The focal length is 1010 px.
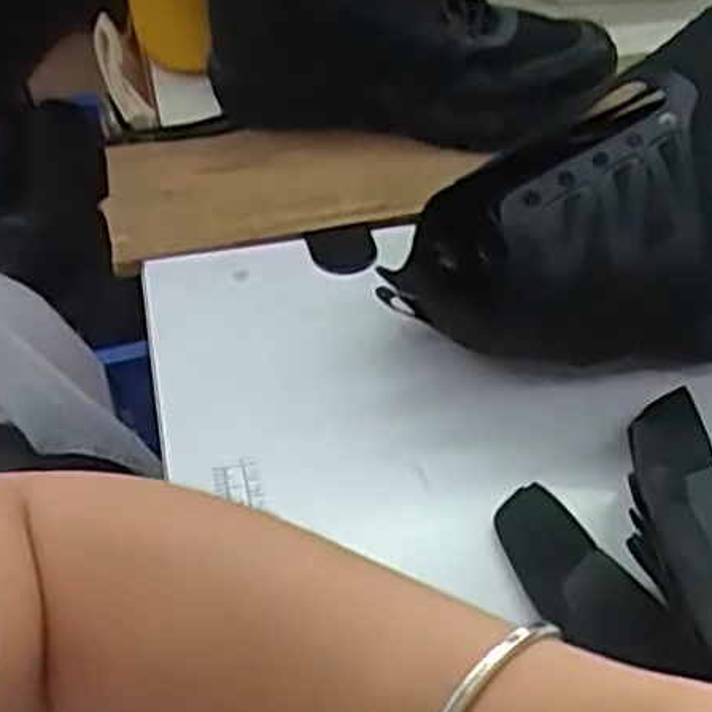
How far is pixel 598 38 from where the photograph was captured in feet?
2.127

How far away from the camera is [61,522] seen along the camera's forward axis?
31.2cm

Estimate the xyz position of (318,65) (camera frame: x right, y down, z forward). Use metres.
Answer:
(-0.024, -0.192, 0.682)

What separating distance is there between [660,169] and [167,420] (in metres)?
0.308

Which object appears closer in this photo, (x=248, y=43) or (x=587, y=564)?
(x=587, y=564)

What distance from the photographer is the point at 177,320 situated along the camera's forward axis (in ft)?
1.947

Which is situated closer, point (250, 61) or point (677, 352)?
point (677, 352)

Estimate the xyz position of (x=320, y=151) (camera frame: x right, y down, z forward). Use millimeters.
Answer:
(-23, -134, 673)

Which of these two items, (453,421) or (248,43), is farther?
(248,43)

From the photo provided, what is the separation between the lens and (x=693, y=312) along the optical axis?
483 millimetres

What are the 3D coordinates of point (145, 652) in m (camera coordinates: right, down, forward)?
(-0.060, 0.085, 0.292)

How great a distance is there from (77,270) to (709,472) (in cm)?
50.7

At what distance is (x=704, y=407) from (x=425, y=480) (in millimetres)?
145

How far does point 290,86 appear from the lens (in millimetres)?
693

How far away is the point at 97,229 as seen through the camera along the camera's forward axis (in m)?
0.741

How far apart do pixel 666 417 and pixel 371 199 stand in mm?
232

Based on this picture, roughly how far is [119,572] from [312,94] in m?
0.484

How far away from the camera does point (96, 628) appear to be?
303 mm

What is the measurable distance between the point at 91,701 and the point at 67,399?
0.319 meters

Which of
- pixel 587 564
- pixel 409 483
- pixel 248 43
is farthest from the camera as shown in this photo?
pixel 248 43

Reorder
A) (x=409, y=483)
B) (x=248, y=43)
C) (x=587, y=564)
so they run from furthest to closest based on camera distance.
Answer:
(x=248, y=43) > (x=409, y=483) > (x=587, y=564)

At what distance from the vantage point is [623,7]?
851 mm

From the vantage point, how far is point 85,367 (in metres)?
0.694
